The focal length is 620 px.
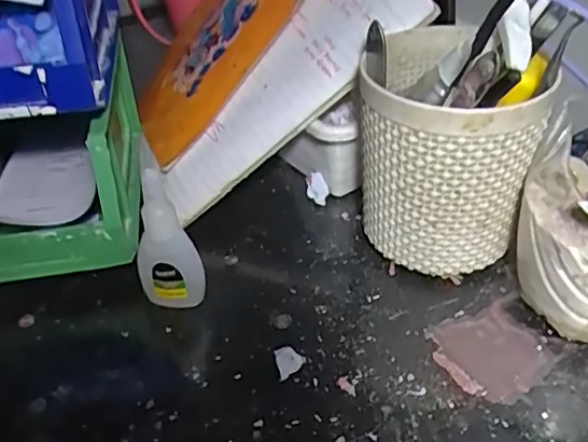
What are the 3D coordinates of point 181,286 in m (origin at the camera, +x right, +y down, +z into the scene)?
(-0.060, 0.035, 0.329)

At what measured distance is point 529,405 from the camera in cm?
28.6

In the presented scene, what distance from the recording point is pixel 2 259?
333mm

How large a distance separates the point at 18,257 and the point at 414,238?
214mm

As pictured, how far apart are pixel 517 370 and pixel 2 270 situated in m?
0.27

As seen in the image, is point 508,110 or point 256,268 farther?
point 256,268

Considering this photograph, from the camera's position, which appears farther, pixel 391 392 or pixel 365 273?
pixel 365 273

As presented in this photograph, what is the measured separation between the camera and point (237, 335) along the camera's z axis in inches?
12.74

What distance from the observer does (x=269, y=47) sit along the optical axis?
15.00 inches

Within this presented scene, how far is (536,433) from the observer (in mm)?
275

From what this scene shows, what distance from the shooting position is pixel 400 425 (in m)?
0.28

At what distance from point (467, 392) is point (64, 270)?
222 mm

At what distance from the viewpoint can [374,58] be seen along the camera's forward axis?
322 mm

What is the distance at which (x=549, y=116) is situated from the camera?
304 mm

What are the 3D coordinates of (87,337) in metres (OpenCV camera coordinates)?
(-0.111, 0.063, 0.334)

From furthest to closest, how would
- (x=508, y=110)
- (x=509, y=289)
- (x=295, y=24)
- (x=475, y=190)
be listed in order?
(x=295, y=24), (x=509, y=289), (x=475, y=190), (x=508, y=110)

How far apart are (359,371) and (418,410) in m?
0.03

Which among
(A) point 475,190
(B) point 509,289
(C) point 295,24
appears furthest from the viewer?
(C) point 295,24

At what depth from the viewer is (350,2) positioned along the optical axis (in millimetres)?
365

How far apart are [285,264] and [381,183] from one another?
0.258 feet

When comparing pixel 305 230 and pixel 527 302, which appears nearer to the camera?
pixel 527 302

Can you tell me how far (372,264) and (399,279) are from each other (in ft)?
0.06

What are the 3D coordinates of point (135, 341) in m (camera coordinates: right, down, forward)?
(-0.084, 0.063, 0.327)
